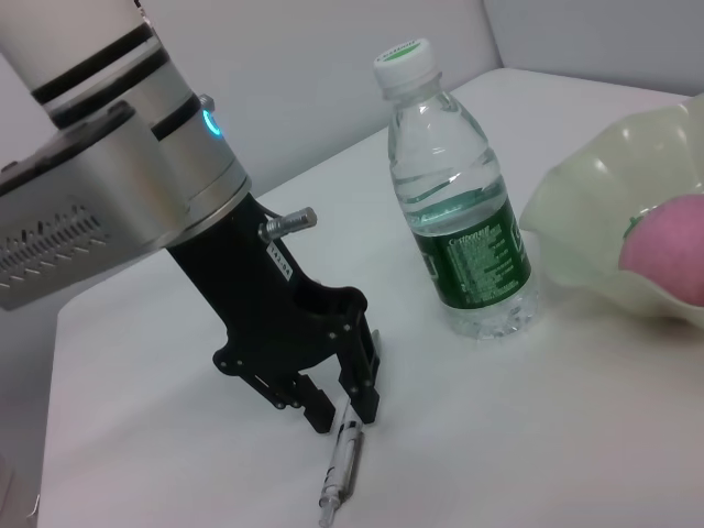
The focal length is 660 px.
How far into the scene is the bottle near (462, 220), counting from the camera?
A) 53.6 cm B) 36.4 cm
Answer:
B
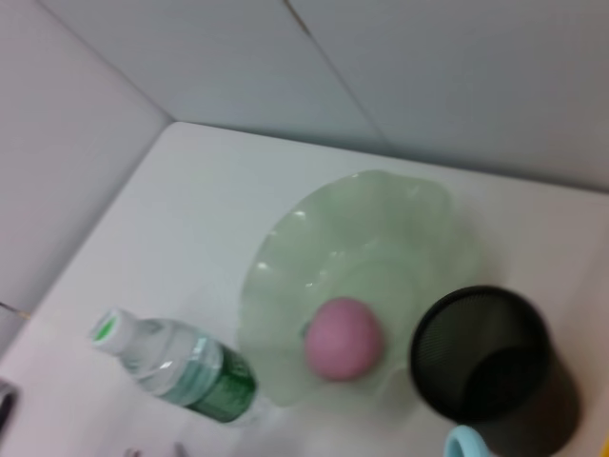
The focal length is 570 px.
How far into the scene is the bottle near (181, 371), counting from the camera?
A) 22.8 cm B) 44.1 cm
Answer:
B
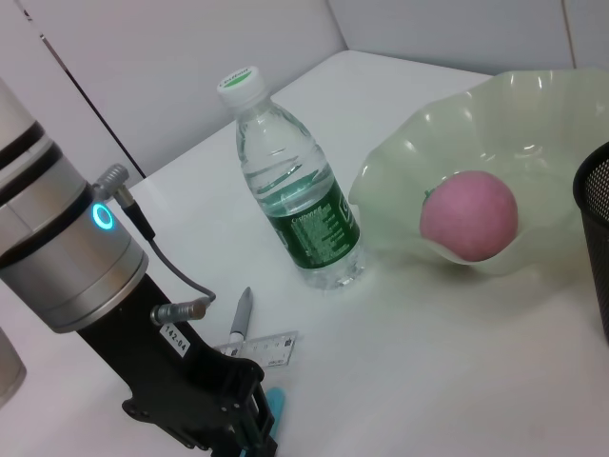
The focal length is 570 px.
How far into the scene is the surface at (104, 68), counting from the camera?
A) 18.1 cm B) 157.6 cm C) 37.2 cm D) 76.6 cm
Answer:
D
